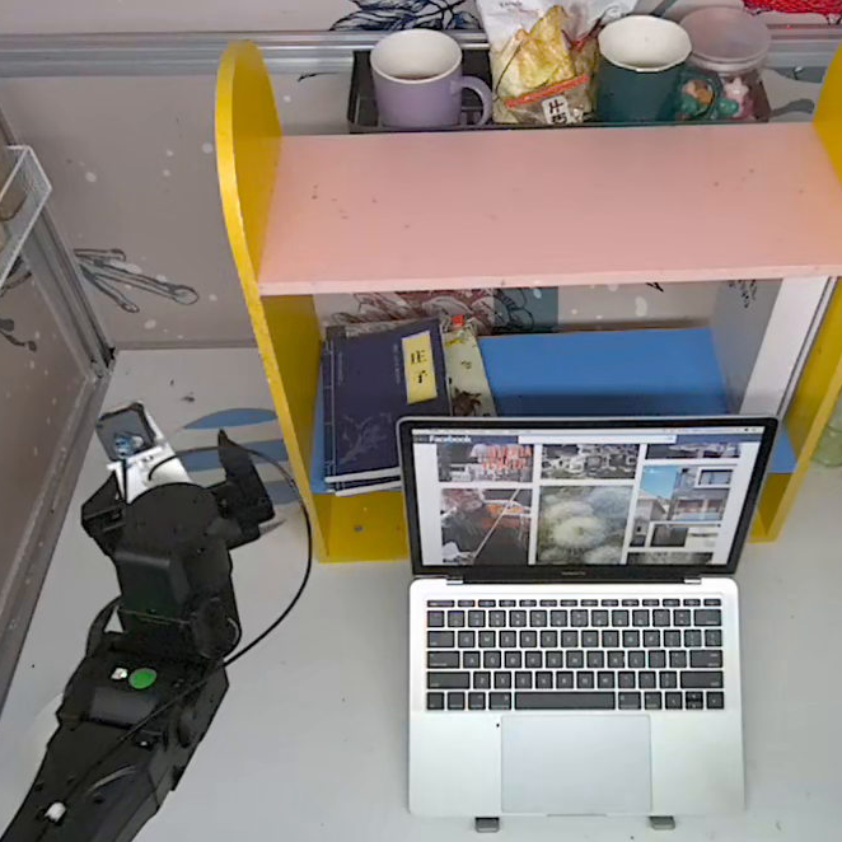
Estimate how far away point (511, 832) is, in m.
0.837
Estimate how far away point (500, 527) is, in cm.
80.9
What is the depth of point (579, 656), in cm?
85.4
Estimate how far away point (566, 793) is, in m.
0.842
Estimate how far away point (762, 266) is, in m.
0.725
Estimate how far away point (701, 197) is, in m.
0.783
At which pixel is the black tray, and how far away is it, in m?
(361, 99), 0.869 m
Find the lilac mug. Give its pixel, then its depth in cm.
(419, 82), 82.4 cm
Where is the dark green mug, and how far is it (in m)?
(644, 54), 0.863 m
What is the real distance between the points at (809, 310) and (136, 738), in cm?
64.4
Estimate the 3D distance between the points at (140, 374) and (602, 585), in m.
0.706
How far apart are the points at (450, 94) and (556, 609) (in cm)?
48.0
